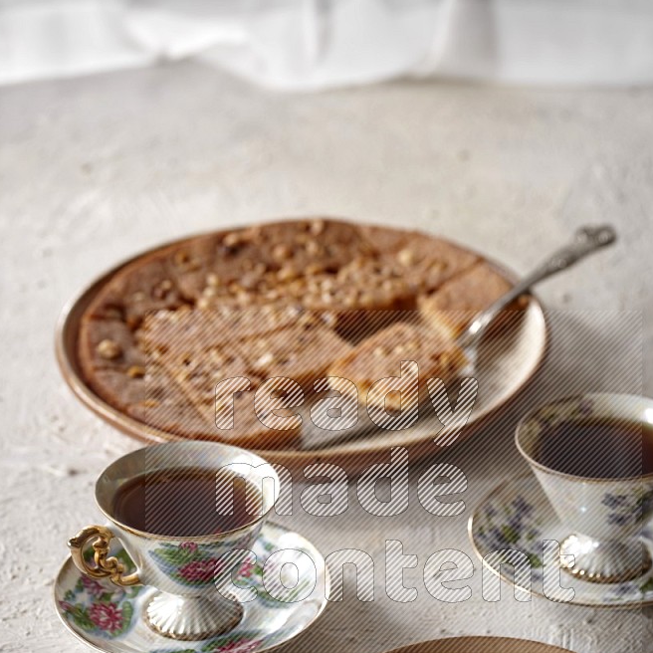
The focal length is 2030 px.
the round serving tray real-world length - 283mm
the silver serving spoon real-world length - 240mm
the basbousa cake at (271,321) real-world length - 281mm
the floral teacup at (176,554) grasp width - 99mm
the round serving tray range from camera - 1167mm
